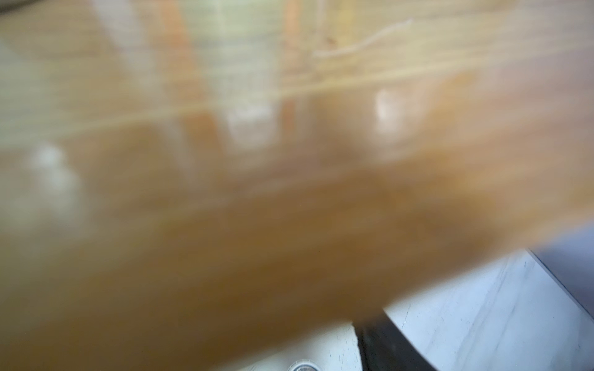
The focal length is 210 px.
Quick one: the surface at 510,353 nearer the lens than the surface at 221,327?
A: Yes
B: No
B: No
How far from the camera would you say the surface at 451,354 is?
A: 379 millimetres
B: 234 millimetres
A: 379 millimetres
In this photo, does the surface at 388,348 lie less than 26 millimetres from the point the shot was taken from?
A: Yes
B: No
B: No
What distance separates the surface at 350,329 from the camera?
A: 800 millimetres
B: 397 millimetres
B: 397 millimetres
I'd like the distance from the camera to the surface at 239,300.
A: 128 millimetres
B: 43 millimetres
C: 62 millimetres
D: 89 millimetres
C: 62 millimetres
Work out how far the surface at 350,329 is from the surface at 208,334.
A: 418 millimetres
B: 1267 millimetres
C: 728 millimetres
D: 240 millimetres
A: 418 millimetres
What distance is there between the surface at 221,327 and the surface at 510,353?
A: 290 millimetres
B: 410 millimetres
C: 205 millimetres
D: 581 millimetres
D: 581 millimetres
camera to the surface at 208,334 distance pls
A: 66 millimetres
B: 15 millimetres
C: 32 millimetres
A: 66 millimetres
